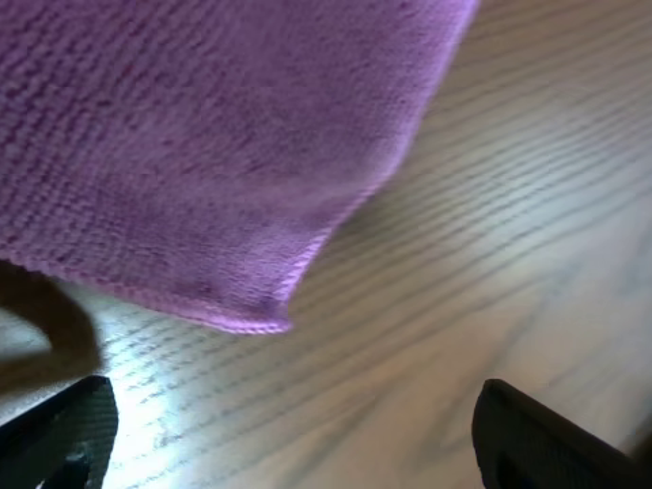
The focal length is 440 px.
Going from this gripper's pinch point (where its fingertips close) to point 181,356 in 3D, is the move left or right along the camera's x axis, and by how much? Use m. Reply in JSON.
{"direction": "left", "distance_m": 0.028}

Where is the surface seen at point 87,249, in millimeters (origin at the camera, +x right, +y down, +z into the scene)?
(-40, 1, 70)

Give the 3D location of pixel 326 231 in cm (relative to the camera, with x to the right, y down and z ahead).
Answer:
(0.0, -0.3, 11.4)

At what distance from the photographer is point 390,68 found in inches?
3.83

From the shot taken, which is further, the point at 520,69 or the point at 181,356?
the point at 520,69

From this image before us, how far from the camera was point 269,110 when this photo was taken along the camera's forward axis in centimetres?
8.5

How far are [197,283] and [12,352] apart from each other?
0.041m

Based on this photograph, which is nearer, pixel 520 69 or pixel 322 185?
pixel 322 185

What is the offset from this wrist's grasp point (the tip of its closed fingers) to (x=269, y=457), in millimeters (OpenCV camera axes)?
(-9, 32, 40)

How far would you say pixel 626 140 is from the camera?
0.633 ft

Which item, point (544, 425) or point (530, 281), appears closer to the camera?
point (544, 425)

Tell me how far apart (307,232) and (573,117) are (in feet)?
0.395

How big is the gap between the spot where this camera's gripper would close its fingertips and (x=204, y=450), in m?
0.043

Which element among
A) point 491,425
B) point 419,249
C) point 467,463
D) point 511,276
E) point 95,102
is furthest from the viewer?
point 467,463

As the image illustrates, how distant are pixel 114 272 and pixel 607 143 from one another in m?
0.193

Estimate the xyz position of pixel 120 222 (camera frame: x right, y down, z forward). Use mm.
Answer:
(-36, -4, 74)

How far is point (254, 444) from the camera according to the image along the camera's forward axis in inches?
5.11

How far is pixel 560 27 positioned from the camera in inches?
5.93

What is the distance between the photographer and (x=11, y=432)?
63 mm

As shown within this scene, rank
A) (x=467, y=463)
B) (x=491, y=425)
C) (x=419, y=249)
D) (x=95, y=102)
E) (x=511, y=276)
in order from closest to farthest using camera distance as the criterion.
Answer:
(x=95, y=102) → (x=491, y=425) → (x=419, y=249) → (x=511, y=276) → (x=467, y=463)

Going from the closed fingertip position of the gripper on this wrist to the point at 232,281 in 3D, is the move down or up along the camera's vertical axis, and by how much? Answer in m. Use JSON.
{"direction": "up", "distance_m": 0.025}

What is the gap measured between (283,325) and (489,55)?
0.101 meters

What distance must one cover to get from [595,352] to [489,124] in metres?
0.157

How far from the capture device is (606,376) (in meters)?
0.253

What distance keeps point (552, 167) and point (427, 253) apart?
6.4cm

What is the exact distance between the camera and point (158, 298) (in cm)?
8.8

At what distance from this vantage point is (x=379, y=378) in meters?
0.152
